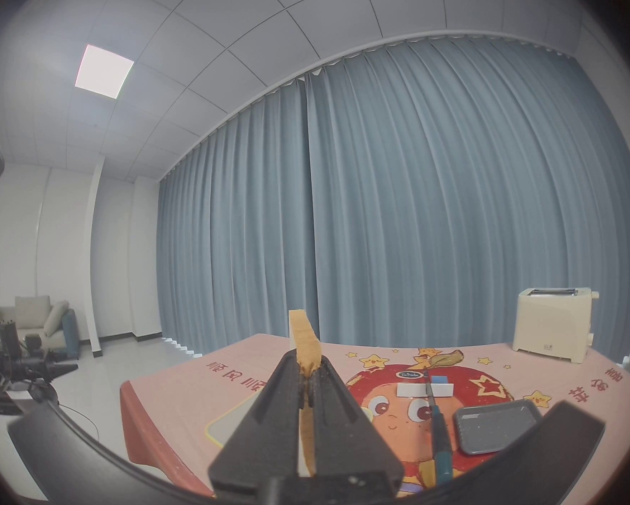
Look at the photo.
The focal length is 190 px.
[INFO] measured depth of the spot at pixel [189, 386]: 0.3 m
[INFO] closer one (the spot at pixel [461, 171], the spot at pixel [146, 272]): the spot at pixel [461, 171]
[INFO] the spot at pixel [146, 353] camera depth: 1.7 m
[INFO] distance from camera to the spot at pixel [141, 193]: 2.5 m
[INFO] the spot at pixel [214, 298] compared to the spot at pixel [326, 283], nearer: the spot at pixel [326, 283]
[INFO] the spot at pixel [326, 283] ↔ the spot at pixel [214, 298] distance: 1.2 m
